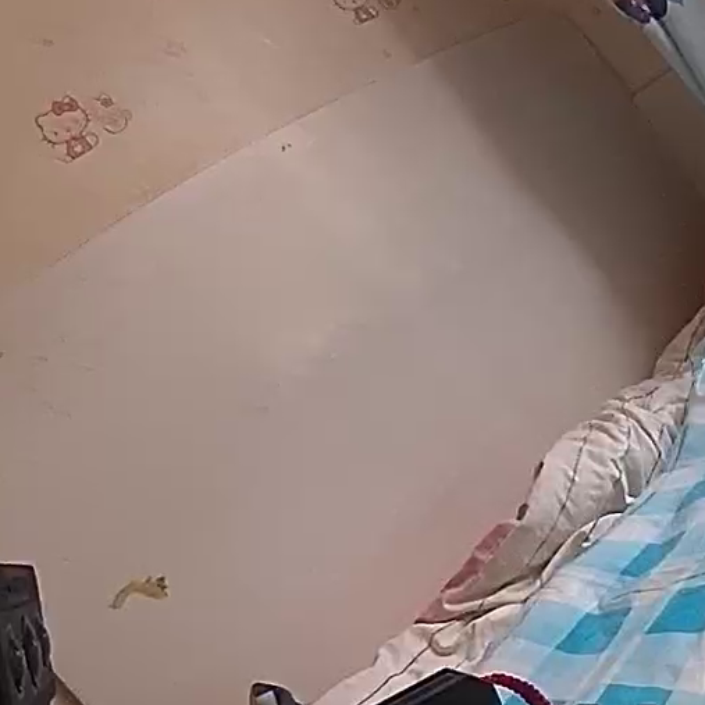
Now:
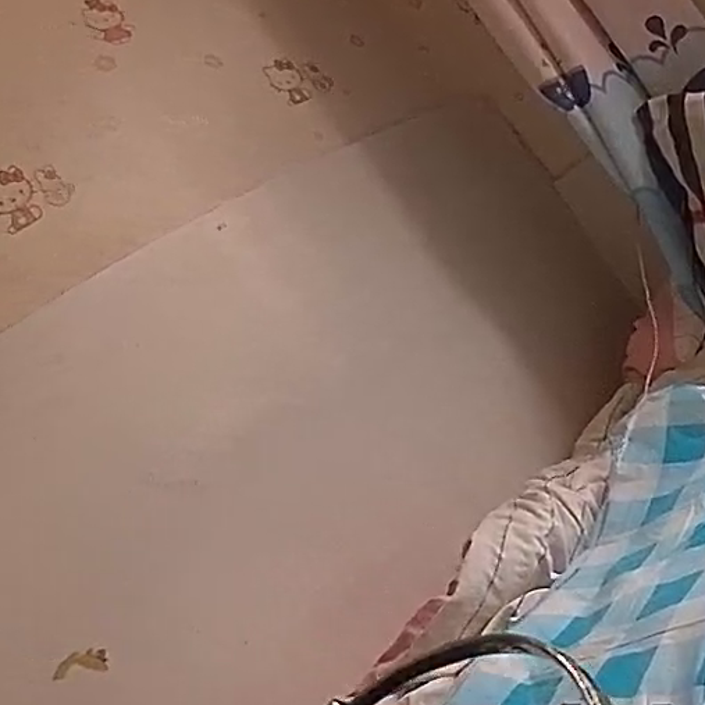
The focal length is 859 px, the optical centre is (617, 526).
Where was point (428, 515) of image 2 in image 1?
[503, 436]
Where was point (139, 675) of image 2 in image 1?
[199, 601]
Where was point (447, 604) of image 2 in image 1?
[516, 528]
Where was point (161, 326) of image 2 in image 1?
[225, 248]
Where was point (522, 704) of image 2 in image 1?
[588, 635]
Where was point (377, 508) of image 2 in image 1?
[449, 429]
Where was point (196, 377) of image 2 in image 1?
[261, 299]
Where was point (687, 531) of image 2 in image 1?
out of view
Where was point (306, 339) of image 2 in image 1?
[376, 259]
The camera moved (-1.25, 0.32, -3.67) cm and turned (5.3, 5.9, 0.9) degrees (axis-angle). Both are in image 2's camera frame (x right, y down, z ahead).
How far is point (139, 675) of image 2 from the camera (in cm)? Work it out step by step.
In image 1: (199, 601)
Lens distortion: too large to triangulate
Depth by eye ~ 84.2 cm
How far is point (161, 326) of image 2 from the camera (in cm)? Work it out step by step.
In image 1: (225, 248)
Lens distortion: too large to triangulate
Depth by eye ~ 96.7 cm
